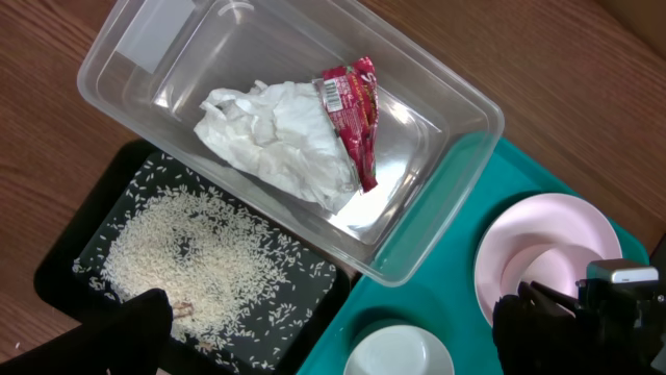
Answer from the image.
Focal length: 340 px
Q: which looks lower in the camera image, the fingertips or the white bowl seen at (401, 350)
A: The white bowl seen at (401, 350).
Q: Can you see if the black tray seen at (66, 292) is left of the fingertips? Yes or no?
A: Yes.
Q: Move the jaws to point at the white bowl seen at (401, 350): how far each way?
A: 0.078 metres to the right and 0.273 metres down.
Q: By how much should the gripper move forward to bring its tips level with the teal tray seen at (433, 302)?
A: 0.231 metres.
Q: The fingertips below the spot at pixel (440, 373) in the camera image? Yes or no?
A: No.
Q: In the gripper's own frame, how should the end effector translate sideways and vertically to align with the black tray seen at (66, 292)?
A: 0.286 metres to the left and 0.183 metres down.
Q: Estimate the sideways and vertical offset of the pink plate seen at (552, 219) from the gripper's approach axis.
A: 0.259 metres to the right and 0.137 metres down.
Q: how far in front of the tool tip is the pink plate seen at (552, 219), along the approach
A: 0.274 metres.
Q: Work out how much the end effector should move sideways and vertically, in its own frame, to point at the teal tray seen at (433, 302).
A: 0.118 metres to the right and 0.226 metres down.
